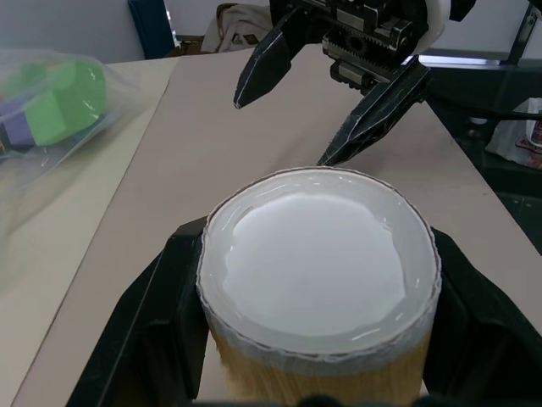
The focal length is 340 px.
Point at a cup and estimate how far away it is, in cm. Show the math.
Position in the image: (318, 269)
Edges: (197, 286), (439, 285)
Apparent size = √((439 - 197)² + (286 - 285)²) = 242 px
Physical size ≈ 4.6 cm
Depth = focal length · physical size / apparent size = 340 · 4.6 / 242 = 6.5 cm
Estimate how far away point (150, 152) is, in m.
0.410
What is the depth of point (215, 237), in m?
0.074
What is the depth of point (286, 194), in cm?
8.0
